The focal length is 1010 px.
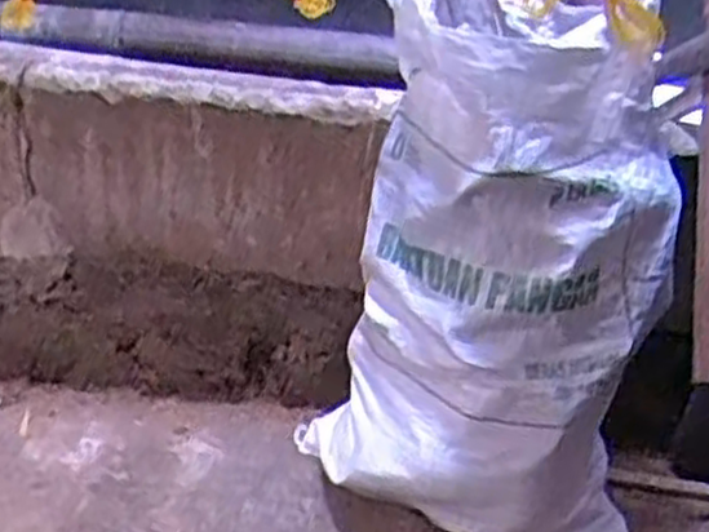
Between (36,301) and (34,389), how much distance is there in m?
0.097

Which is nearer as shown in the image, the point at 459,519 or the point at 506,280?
the point at 506,280

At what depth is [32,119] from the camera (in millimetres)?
938

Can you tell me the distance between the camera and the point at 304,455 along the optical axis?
1004 mm

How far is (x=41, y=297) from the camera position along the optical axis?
3.366 ft

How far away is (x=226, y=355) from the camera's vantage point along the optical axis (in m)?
1.046

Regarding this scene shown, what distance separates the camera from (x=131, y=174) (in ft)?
3.155

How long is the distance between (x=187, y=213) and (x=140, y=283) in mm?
97

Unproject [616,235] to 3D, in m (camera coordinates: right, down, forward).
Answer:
(0.208, -0.024, 0.801)

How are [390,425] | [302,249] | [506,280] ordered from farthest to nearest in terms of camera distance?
1. [302,249]
2. [390,425]
3. [506,280]

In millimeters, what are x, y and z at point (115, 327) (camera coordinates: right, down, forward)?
(-248, 64, 1042)

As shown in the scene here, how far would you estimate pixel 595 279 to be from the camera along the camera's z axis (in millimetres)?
798

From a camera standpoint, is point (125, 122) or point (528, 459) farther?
point (125, 122)

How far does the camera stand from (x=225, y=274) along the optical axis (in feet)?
3.319

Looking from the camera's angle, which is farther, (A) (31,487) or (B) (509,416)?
(A) (31,487)

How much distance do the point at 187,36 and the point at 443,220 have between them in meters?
0.444

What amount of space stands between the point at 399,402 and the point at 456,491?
3.47 inches

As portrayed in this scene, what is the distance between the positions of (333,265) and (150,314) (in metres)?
0.197

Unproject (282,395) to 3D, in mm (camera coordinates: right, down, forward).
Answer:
(-76, 137, 1060)

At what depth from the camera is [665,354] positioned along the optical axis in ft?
3.423

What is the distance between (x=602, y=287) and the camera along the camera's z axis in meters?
0.804

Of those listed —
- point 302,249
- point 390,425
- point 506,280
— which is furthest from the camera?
point 302,249

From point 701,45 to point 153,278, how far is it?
559 millimetres
